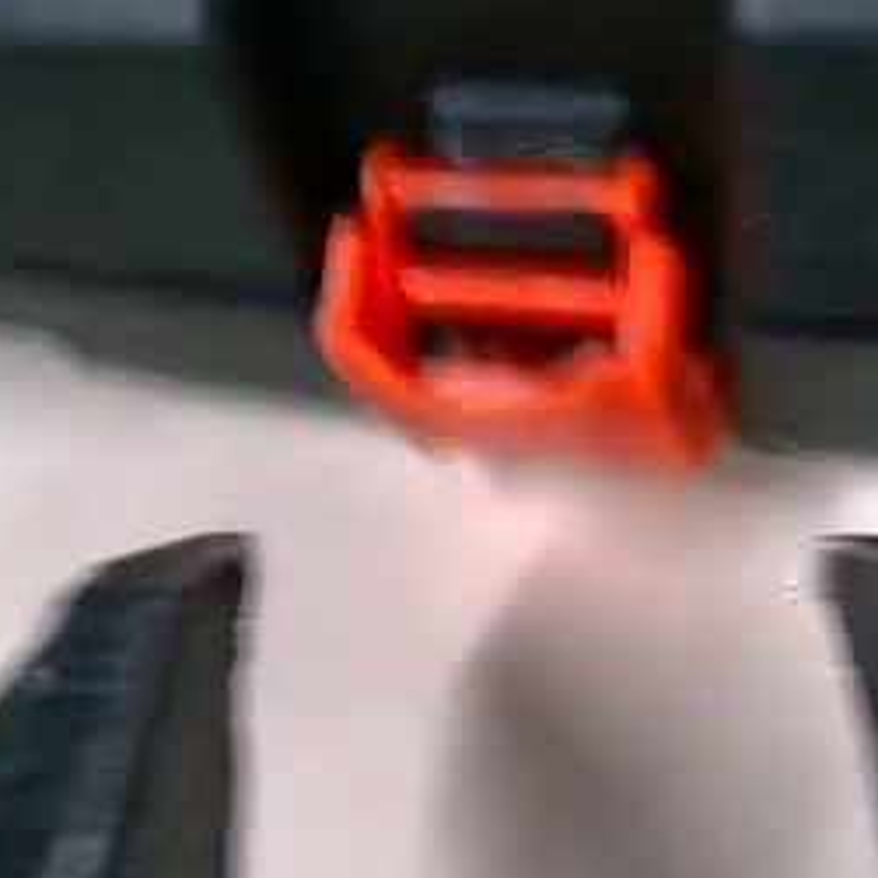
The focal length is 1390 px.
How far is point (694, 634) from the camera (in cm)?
13.5
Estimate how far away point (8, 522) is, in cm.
14.7
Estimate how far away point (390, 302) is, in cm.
11.5
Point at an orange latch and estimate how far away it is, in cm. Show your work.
Position in the image: (498, 355)
Edge pixels: (320, 303), (694, 314)
Span in pixels = √((694 − 320)² + (314 − 303)²) = 374 px
True span ≈ 3.1 cm
Depth = focal length × true span ÷ span in pixels = 1390 × 3.1 ÷ 374 = 11.5 cm
